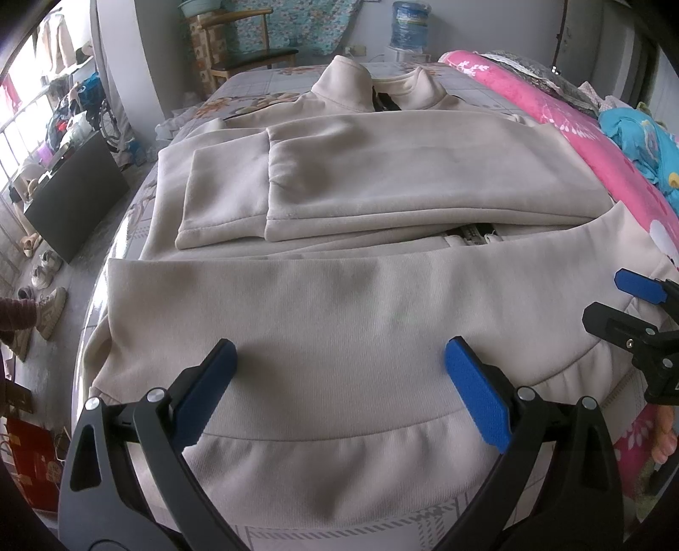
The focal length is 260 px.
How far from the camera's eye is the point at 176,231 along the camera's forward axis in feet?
0.475

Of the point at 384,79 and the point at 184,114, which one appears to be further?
the point at 184,114

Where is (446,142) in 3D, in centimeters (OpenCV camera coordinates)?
(9.8, -11.8, 20.7)

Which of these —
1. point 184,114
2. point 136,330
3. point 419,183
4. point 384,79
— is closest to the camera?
point 136,330

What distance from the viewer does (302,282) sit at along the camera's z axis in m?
0.130

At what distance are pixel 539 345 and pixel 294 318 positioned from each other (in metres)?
0.127

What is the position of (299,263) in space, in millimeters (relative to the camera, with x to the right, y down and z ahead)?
(-21, -3, 130)

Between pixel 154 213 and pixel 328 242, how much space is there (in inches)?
5.23

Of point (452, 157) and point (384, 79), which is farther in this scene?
point (384, 79)

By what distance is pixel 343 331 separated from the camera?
0.121 meters

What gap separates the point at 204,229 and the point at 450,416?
0.163 m

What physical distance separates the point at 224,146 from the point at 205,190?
55 millimetres

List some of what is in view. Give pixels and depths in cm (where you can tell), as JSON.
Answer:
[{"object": "turquoise cloth", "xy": [640, 143]}, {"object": "zipper", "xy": [475, 233], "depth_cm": 15.6}, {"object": "large beige zip-up jacket", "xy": [339, 305], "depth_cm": 12.7}, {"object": "wooden chair", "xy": [251, 46]}, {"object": "dark cabinet", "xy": [76, 198]}, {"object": "blue water jug", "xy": [409, 23]}]

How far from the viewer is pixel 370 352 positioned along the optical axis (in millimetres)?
115

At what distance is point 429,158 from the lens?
191 millimetres

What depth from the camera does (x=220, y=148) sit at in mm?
185

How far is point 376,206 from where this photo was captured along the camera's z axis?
0.479 feet

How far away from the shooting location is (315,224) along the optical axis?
142 mm
